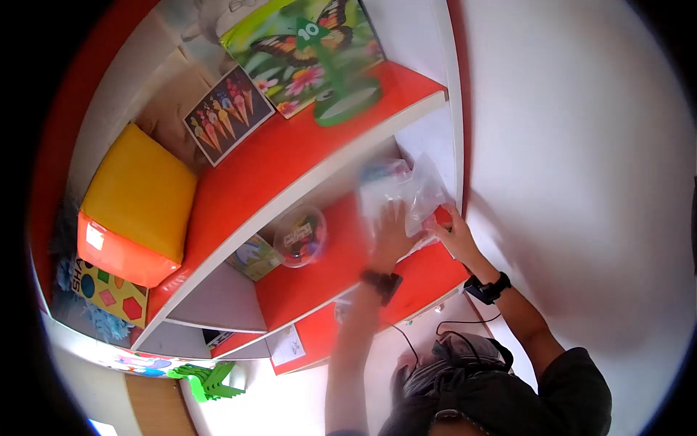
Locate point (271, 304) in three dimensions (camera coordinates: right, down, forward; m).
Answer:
(-0.304, 0.230, 0.610)

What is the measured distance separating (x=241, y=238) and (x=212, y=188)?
161mm

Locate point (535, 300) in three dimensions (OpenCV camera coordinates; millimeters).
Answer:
(343, 146, 352)

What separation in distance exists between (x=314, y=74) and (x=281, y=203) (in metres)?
0.185

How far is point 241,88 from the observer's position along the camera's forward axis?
272mm

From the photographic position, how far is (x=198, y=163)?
34.7cm

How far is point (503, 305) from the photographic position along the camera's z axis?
1.115ft

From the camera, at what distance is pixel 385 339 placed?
5.052 ft

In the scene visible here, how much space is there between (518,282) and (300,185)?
0.482 meters

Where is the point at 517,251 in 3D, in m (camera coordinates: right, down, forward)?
(0.294, 0.044, 0.374)

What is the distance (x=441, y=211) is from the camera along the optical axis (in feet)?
1.493

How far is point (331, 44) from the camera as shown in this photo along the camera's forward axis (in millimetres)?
214

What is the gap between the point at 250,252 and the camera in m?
0.592

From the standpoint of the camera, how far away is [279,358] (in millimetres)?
905

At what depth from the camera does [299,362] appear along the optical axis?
2.849ft
